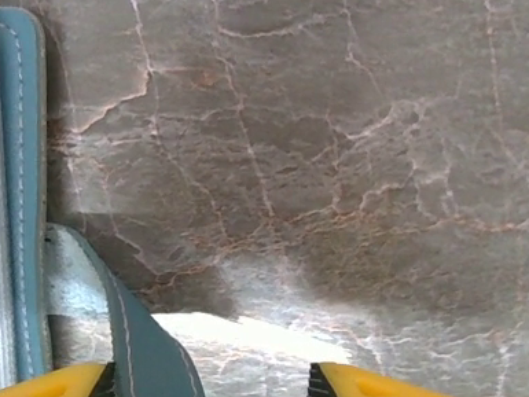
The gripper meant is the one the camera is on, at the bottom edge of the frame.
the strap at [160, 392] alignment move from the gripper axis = 0.9 cm left; 0.3 cm down.
